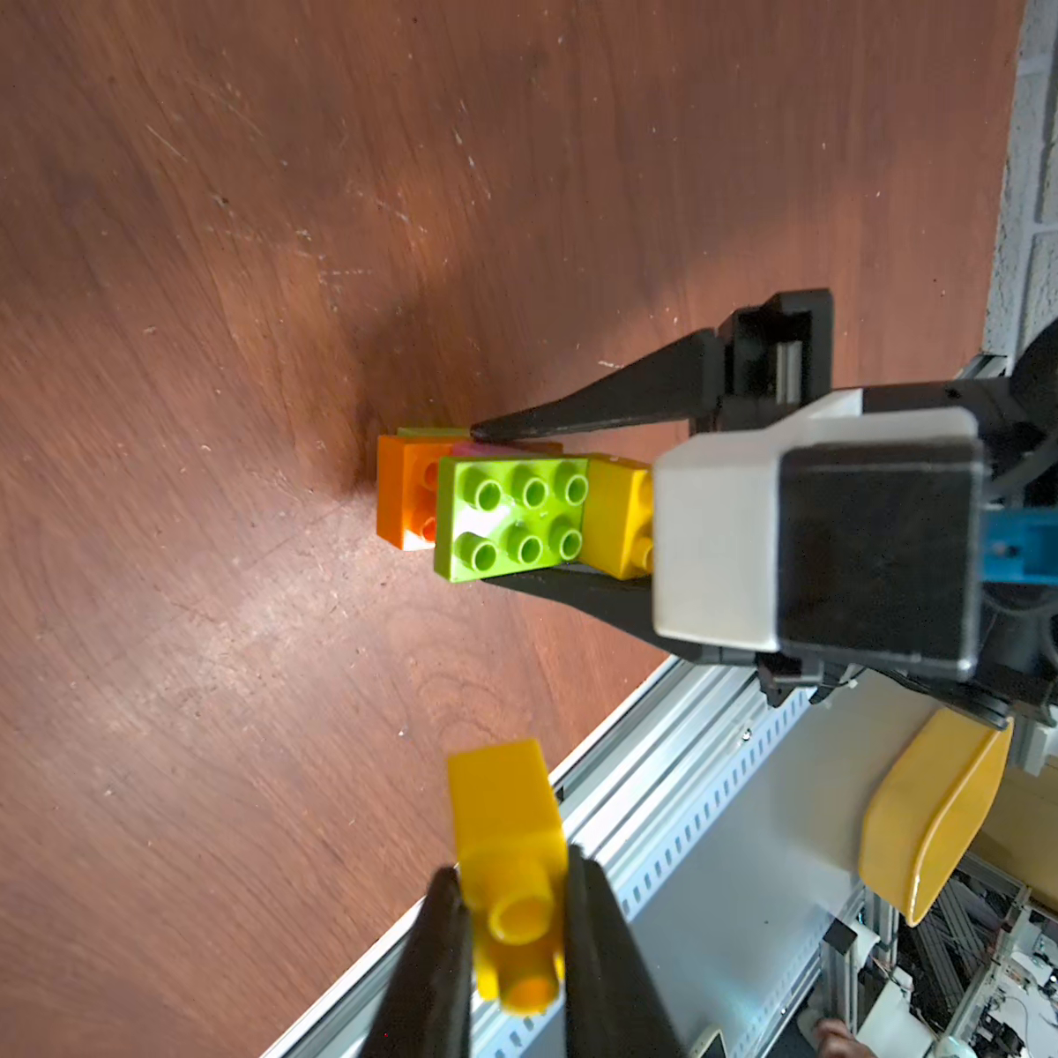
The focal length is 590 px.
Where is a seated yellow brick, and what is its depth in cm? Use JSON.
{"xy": [511, 846], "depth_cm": 8.3}
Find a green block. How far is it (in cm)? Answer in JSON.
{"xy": [511, 504], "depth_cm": 17.4}
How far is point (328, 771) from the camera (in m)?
0.241
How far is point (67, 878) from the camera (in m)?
0.194
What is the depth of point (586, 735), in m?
0.333
